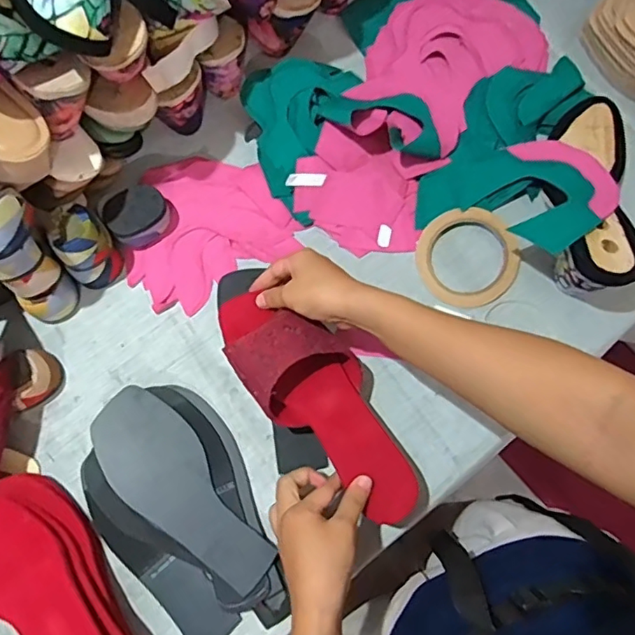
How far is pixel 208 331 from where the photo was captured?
0.565 meters

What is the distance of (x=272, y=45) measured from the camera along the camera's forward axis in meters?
0.625

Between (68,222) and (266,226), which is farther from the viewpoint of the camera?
(266,226)

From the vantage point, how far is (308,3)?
1.865 ft

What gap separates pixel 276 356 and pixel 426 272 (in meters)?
0.190

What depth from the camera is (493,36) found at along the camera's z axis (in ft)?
2.061

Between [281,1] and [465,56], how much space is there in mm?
212

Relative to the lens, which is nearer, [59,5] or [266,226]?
[59,5]

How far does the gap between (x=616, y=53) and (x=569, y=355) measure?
1.399 ft

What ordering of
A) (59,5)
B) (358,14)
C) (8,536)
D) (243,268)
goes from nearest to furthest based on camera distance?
(59,5) < (8,536) < (243,268) < (358,14)

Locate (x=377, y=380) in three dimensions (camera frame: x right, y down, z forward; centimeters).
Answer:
(5.9, 6.2, 54.9)

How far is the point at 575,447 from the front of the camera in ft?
1.146

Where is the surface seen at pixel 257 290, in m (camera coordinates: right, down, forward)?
(-0.058, -0.026, 0.537)

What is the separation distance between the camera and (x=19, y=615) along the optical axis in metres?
0.455

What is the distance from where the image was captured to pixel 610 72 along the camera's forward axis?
2.050 ft

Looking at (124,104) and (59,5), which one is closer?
(59,5)

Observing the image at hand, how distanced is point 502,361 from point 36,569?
0.413m

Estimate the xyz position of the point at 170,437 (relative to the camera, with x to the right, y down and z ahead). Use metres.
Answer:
(-0.136, 0.111, 0.518)

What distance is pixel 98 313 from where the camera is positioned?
576 mm

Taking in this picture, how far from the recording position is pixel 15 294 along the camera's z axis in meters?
0.534

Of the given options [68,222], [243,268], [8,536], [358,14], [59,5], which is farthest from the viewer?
[358,14]

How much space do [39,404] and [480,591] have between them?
43.6 cm

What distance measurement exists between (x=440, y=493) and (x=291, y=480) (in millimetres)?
144
